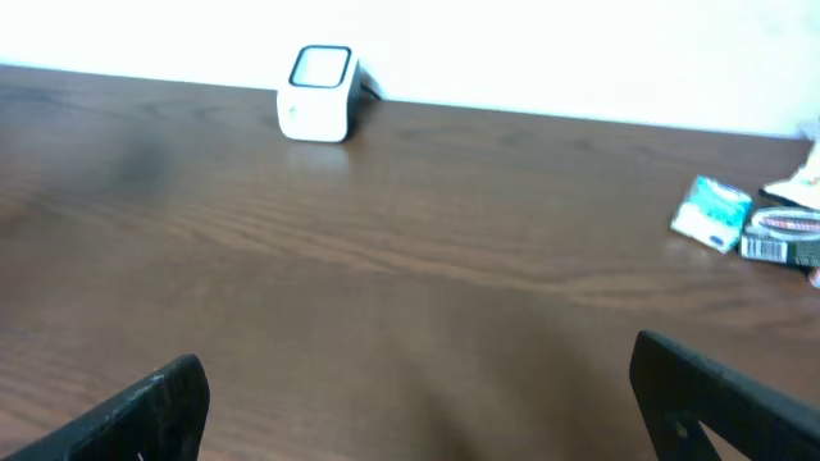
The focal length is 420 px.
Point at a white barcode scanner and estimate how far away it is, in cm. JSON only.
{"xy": [317, 97], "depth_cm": 49.8}
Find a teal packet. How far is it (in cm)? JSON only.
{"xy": [713, 210], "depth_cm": 38.2}
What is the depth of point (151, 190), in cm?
45.6
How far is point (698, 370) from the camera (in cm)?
7.4
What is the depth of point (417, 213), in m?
0.426
